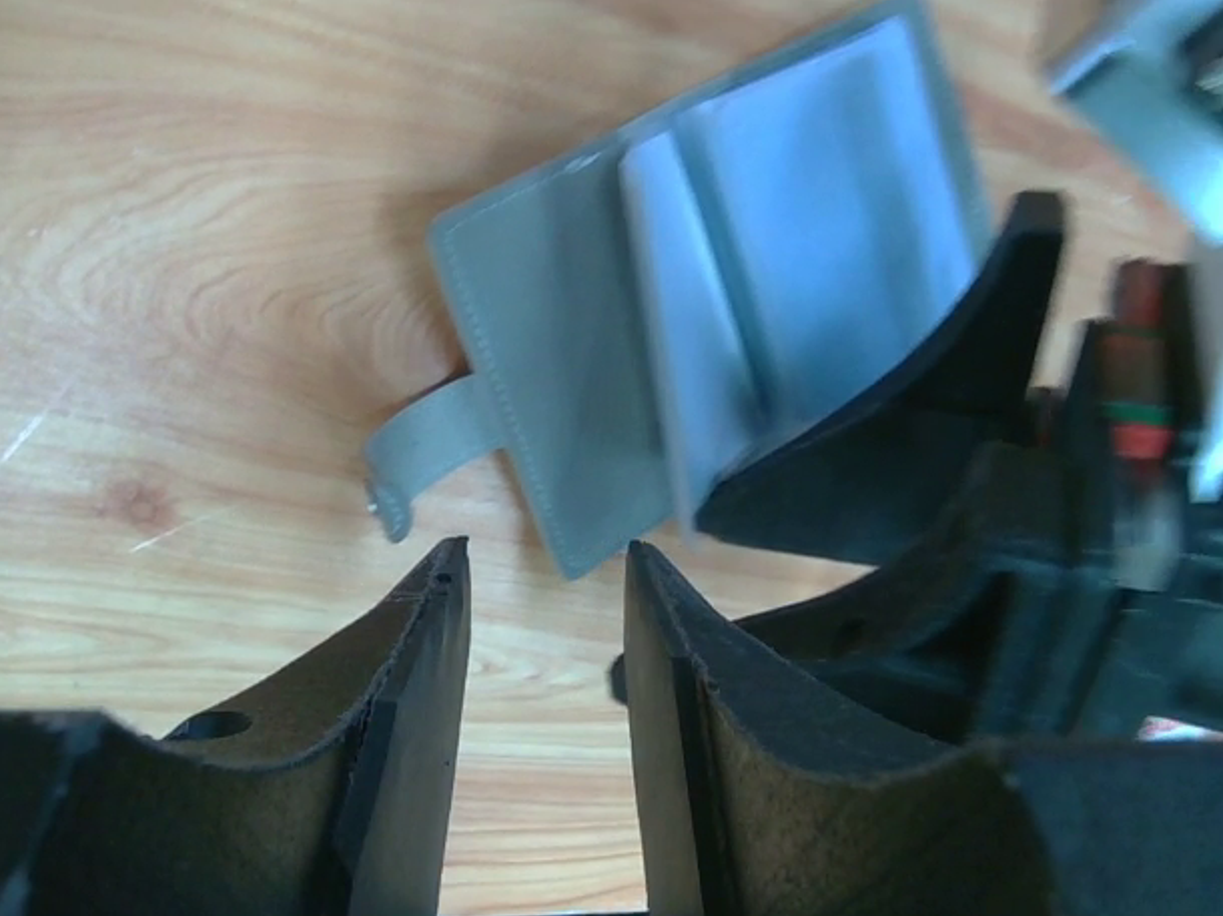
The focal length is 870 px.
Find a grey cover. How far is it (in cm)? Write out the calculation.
Pixel: (704, 273)
Opposite edges: (370, 466), (974, 168)
Size in pixels = sqrt((974 - 370)^2 + (466 - 168)^2) = 674 px
True size ≈ 18.8 cm
Distance from the camera = focal length * true size / size in pixels = 870 * 18.8 / 674 = 24.3 cm
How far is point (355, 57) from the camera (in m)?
0.20
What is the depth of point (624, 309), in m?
0.23
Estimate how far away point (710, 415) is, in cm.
23.5
